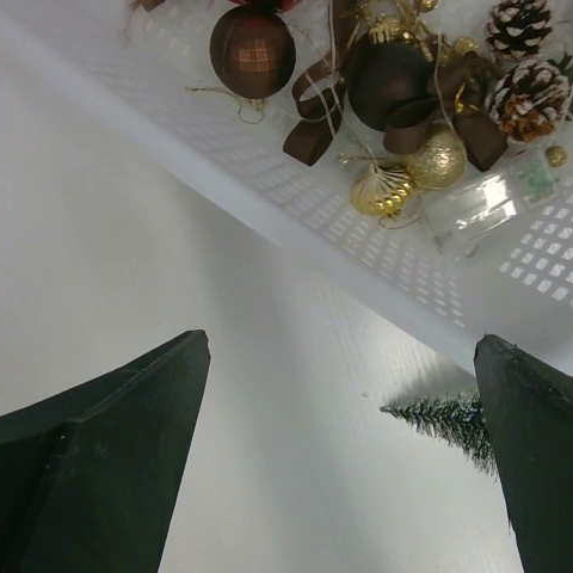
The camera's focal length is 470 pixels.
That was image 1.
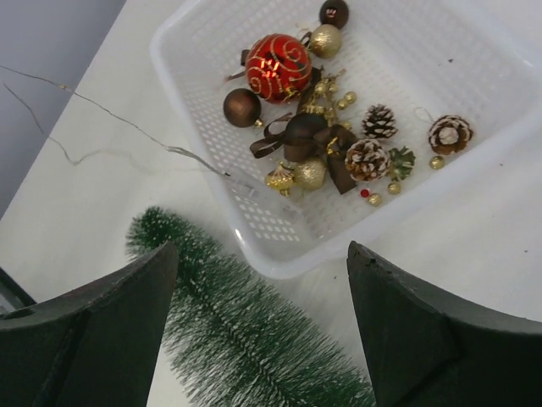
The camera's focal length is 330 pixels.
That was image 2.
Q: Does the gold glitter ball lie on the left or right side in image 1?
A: right
